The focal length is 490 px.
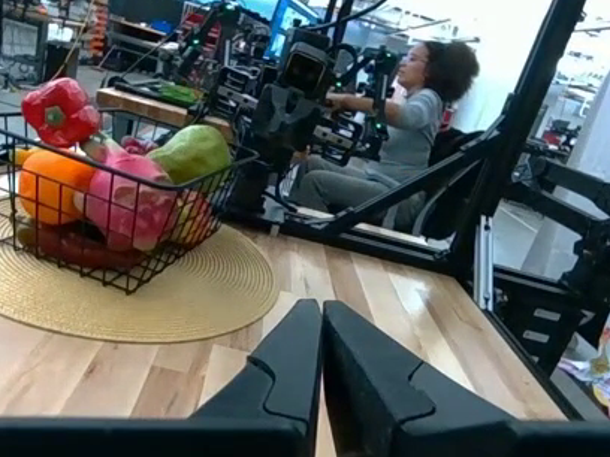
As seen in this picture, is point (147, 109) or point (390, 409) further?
point (147, 109)

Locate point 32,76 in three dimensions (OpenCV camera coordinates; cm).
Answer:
(-287.3, -159.7, 498.1)

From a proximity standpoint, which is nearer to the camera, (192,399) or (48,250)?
(192,399)

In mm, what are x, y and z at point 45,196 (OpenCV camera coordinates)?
(-244, -30, 444)

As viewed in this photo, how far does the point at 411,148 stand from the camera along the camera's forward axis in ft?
6.518

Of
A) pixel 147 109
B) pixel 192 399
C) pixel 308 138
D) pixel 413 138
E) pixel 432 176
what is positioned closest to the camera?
pixel 192 399

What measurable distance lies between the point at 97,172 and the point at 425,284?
495mm

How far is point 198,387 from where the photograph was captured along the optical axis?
1.217 ft

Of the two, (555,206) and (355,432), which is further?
(555,206)

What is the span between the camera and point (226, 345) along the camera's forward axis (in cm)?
43.6

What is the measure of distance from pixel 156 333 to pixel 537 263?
2.994 meters

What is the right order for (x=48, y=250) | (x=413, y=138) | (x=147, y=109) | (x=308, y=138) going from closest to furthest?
(x=48, y=250) → (x=308, y=138) → (x=147, y=109) → (x=413, y=138)

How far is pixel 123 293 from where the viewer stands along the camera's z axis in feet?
1.521

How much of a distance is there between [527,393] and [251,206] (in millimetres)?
449

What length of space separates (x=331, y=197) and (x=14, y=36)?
4.579 meters

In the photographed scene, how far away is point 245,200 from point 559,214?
518 millimetres

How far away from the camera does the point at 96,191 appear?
43.5cm

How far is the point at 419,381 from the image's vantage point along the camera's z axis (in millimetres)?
69

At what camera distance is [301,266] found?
65.9cm

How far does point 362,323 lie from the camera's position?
0.091 meters

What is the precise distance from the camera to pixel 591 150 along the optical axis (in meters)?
2.785

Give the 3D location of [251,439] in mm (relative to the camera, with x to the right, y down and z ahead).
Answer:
(-4, 15, 34)

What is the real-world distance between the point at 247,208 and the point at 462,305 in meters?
0.350
